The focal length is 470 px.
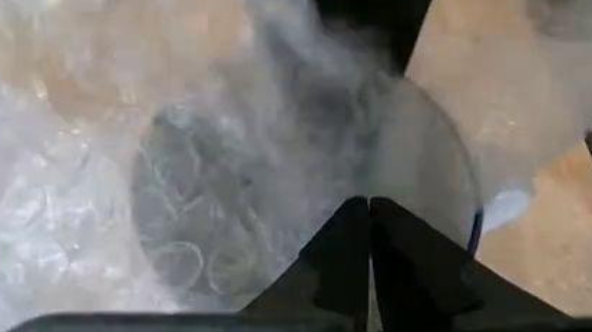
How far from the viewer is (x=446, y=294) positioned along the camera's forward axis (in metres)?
0.063

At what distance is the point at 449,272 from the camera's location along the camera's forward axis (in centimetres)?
6.8

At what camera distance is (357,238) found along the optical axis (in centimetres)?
8.1

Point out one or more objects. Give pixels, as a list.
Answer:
- bubble wrap (344, 181)

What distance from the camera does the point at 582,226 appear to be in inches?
9.11

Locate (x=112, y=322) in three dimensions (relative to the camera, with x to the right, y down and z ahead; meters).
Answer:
(-0.014, 0.012, 0.036)

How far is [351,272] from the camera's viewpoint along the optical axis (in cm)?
6.9

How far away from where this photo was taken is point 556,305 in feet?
0.691

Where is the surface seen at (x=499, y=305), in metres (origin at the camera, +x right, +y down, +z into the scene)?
(0.026, 0.018, 0.058)

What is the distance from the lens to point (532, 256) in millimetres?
222

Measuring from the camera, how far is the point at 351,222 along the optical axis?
0.089 m
